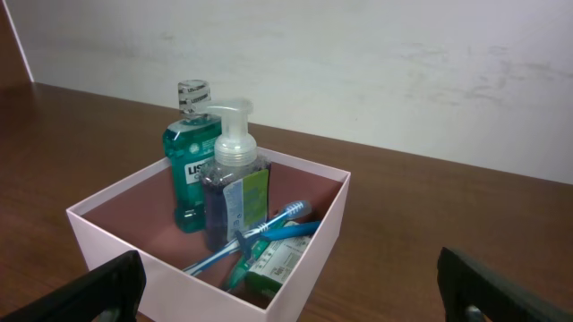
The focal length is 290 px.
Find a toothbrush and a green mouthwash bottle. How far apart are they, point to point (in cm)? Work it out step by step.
Toothbrush: pixel (297, 209), depth ≈ 34.4 cm
Green mouthwash bottle: pixel (190, 135), depth ≈ 29.9 cm
Difference across the image ≈ 14.1 cm
Depth difference = 34.4 - 29.9 = 4.5 cm
Straight-line distance = sqrt(difference across the image^2 + depth difference^2) = sqrt(14.1^2 + 4.5^2) = 14.8 cm
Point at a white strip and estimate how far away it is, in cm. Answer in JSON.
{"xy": [21, 49], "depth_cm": 83.6}
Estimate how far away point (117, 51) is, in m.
0.737
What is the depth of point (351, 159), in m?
0.553
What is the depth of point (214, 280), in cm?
29.5
